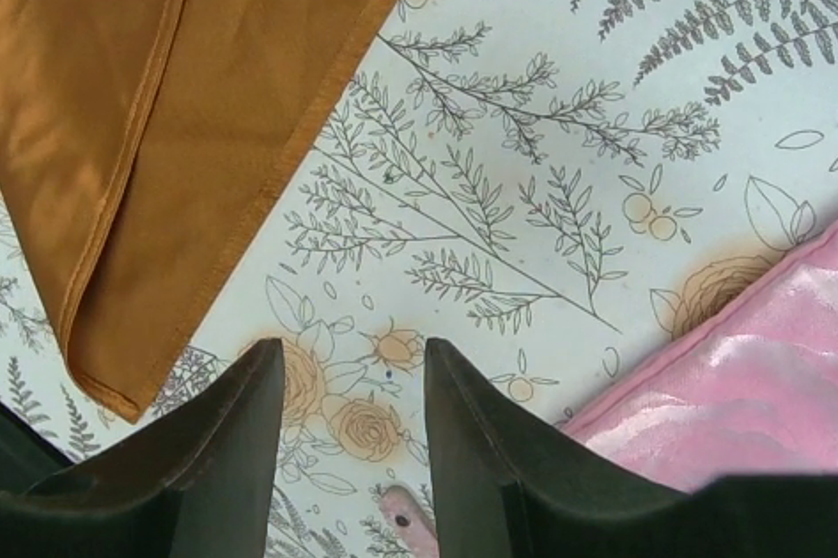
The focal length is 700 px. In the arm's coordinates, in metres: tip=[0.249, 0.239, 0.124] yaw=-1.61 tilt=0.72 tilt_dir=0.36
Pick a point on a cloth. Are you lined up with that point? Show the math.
Cloth: at (167, 4)
Going straight down, the gripper lands at: (454, 256)
Gap right in the picture ≈ -0.111 m
Gap up in the picture ≈ 0.090 m
Picture right, in the arm's axes = (cos(yaw), sin(yaw)) = (cos(-1.61), sin(-1.61)) = (-0.039, -0.999)
Picture up, in the arm's axes = (-sin(yaw), cos(yaw)) = (0.999, -0.039)
Move = gap right · picture right + gap up · picture up = -0.111 · (-0.039, -0.999) + 0.090 · (0.999, -0.039) = (0.094, 0.107) m
Target = tip + move = (0.249, 0.239) + (0.094, 0.107) = (0.343, 0.346) m
Length of the move = √(0.094² + 0.107²) = 0.142 m
Lined up (within 0.02 m)? 0.142 ≥ 0.02, so no
